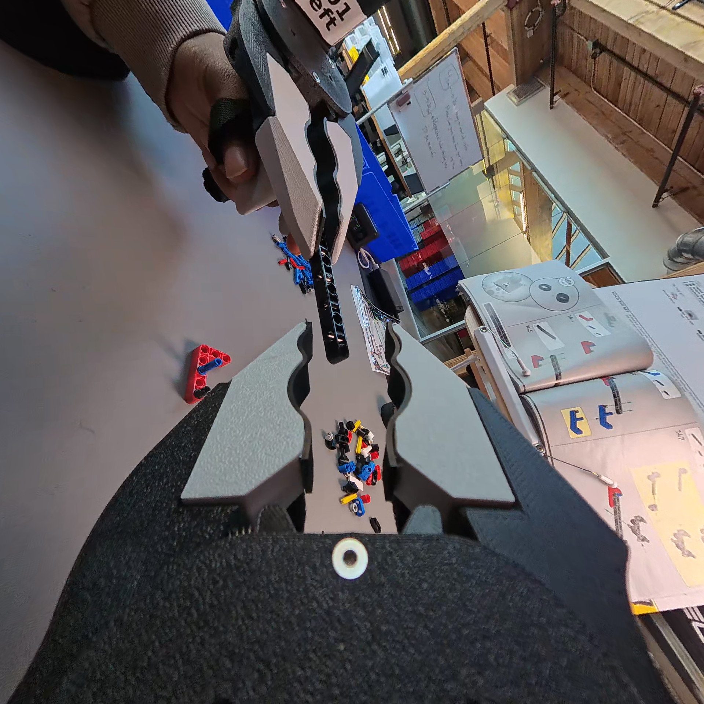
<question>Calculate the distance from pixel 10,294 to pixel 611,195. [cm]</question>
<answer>Straight line: 524.3 centimetres.</answer>
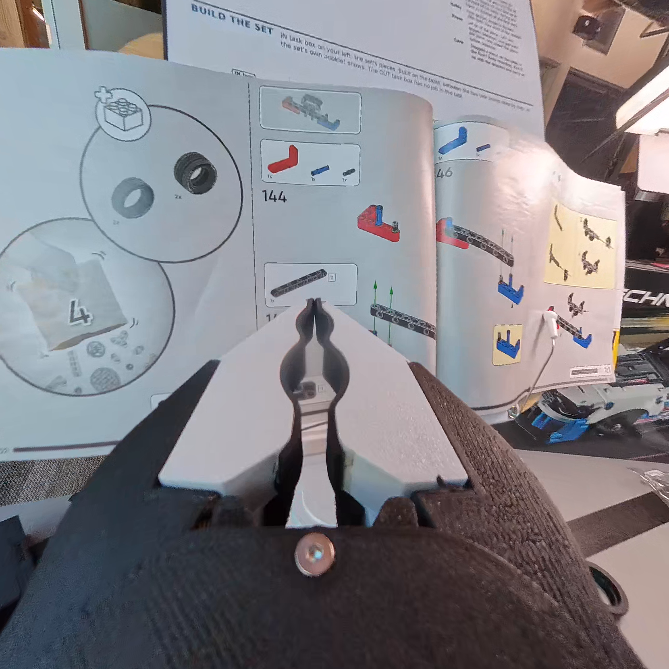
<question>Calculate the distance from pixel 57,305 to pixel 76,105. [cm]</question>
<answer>Straight line: 9.4 centimetres.</answer>
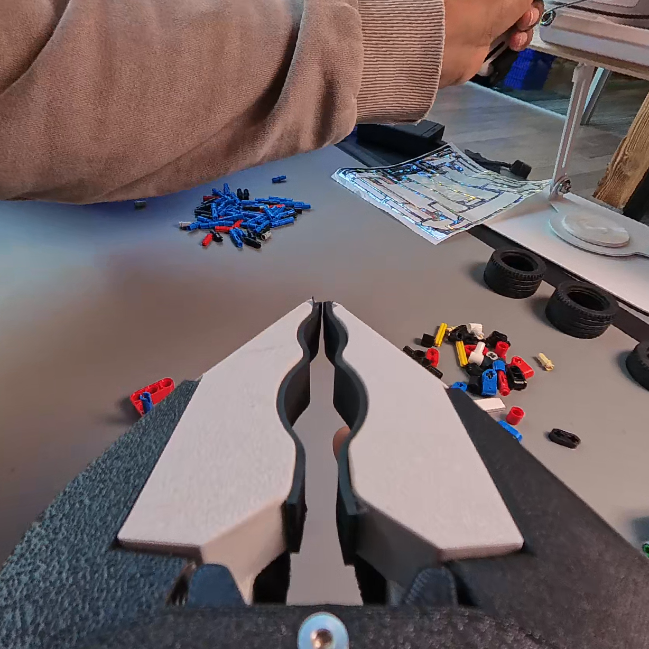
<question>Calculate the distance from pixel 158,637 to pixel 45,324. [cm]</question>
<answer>Straight line: 27.1 centimetres.</answer>
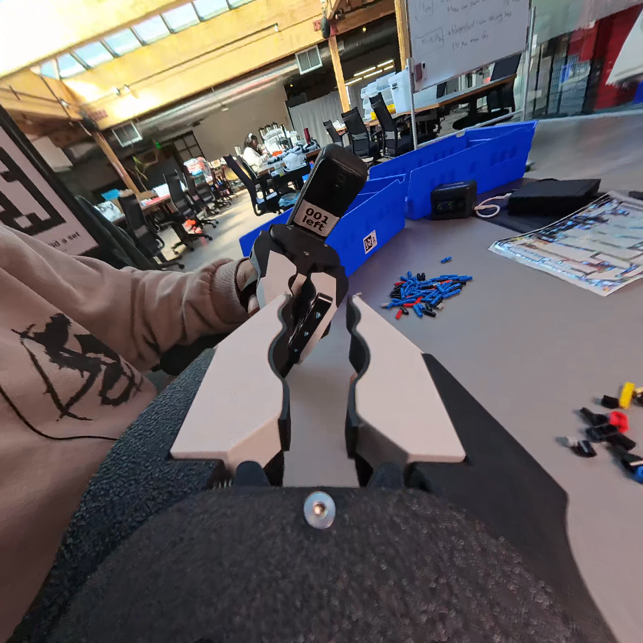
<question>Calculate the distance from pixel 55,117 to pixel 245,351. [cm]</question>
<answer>Straight line: 772.9 centimetres.</answer>
